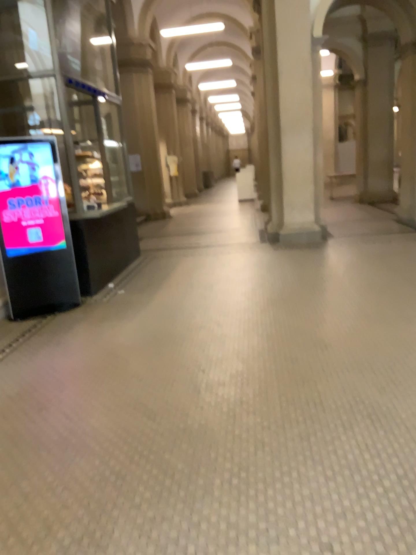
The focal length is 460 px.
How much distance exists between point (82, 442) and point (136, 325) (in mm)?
1869

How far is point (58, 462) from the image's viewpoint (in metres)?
2.39

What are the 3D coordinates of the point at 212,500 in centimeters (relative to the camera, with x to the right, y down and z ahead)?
(2, 98, 203)

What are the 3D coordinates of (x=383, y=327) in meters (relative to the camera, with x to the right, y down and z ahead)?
(1.45, 0.43, 3.85)

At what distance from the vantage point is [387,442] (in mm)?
2330

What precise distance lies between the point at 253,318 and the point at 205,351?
30.6 inches

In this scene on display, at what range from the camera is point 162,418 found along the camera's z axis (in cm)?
273

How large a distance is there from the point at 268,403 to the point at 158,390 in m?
0.75

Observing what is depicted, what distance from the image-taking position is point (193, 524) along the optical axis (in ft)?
6.23

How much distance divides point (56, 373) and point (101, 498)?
1.56 meters

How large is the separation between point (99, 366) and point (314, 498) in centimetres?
202

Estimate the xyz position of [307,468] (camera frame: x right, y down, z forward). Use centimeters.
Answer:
(46, 90, 218)

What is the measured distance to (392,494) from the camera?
198cm

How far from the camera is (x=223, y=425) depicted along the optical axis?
261cm

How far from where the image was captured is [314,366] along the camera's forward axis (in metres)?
3.22

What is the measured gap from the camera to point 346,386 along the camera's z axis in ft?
9.55

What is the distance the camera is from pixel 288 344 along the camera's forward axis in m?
3.62
